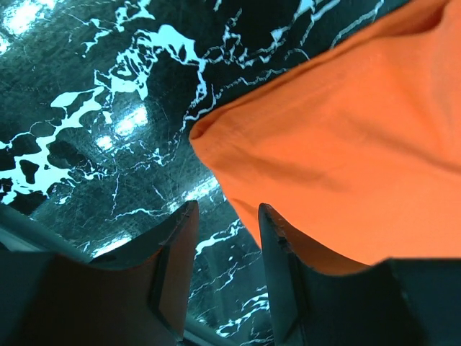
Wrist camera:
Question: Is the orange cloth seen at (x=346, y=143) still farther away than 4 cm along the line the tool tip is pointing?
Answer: yes

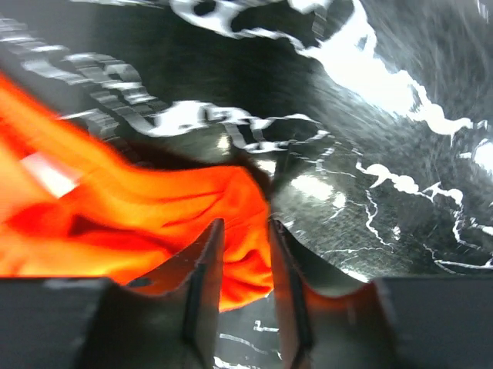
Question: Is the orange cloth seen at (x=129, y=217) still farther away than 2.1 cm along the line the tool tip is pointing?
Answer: no

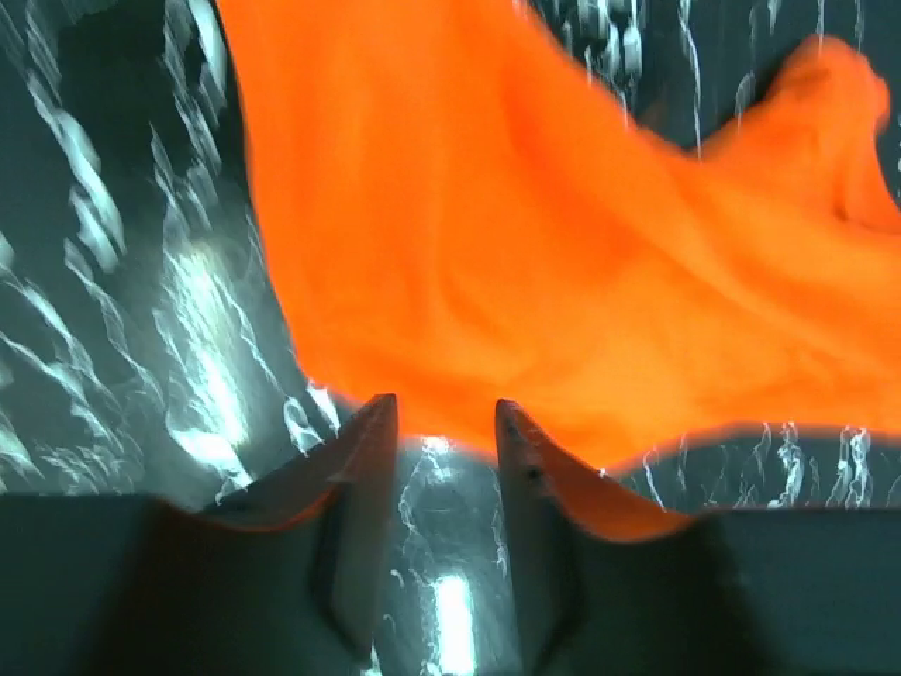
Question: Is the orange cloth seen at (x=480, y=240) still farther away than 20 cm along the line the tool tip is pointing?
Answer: no

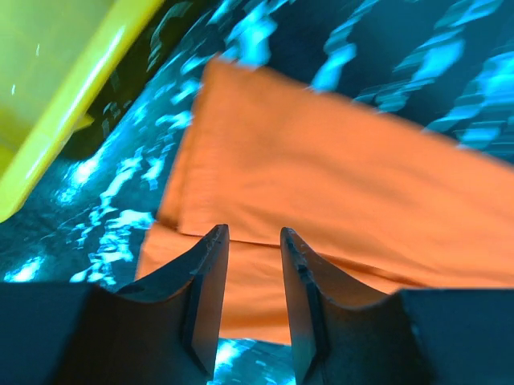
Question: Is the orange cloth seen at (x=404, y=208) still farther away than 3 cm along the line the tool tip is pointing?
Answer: yes

